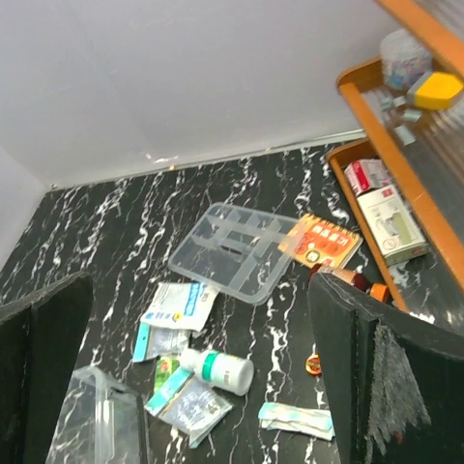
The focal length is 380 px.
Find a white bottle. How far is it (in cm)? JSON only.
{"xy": [229, 372], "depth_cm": 48.3}
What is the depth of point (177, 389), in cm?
52.7
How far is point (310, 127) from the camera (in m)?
0.738
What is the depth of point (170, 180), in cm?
84.6
